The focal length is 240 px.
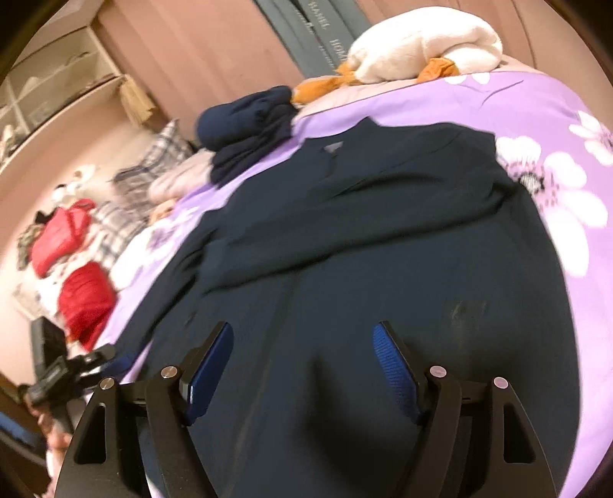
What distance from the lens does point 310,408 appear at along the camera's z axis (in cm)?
15.4

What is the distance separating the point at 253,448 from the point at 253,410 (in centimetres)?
3.6

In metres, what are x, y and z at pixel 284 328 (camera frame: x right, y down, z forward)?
(-0.020, 0.063, 0.222)

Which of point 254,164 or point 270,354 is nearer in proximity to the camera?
point 270,354

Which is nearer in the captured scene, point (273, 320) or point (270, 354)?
point (270, 354)

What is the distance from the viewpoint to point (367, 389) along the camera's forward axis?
14.5cm

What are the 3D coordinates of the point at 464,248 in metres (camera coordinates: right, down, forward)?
(0.141, -0.013, 0.176)

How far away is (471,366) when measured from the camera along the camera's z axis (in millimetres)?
118

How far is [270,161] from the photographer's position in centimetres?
58.2

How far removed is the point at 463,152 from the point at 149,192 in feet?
3.895

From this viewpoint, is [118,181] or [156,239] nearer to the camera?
[156,239]

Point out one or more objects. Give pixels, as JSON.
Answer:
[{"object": "bed", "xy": [536, 107]}]

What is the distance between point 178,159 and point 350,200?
1291mm

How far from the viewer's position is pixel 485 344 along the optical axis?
121 mm

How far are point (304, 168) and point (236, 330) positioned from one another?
319 mm

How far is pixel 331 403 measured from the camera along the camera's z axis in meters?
0.150

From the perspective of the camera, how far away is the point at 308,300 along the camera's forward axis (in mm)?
229

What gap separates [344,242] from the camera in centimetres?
22.9
